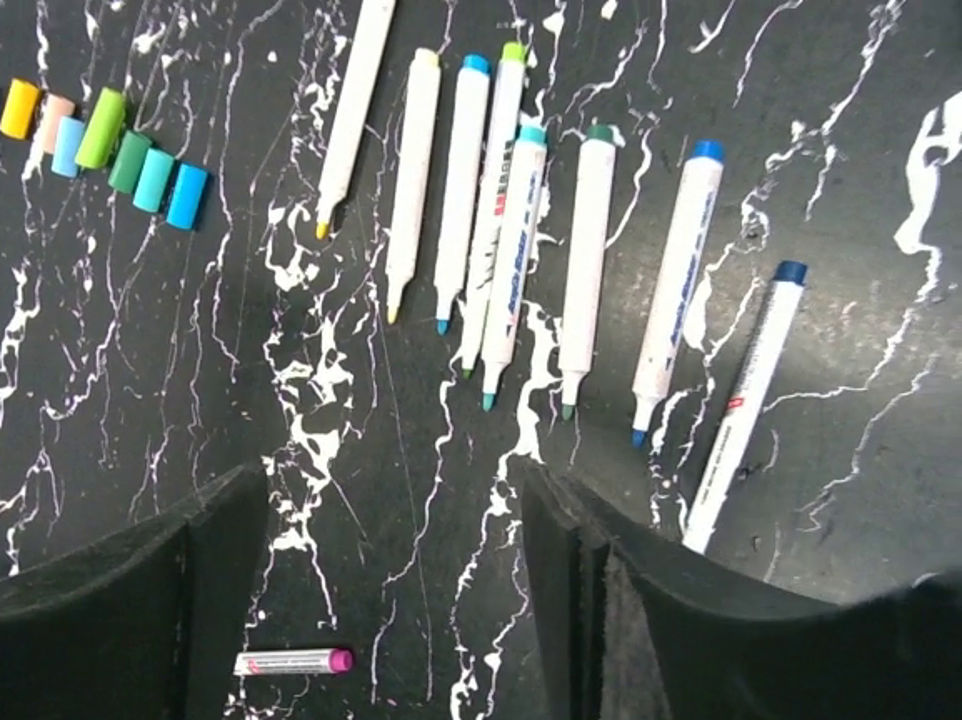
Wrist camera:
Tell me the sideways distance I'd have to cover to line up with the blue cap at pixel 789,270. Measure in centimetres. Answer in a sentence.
The left/right gap between the gripper fingers and the blue cap at pixel 789,270 measures 13.2 centimetres to the right.

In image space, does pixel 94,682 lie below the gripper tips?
Yes.

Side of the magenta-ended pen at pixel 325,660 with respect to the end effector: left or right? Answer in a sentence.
To reach the magenta-ended pen at pixel 325,660, the hand has to go left.

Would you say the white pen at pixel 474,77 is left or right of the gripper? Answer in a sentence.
Relative to the gripper, the white pen at pixel 474,77 is on the right.

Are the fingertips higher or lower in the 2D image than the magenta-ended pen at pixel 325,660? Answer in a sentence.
The fingertips are higher in the 2D image.

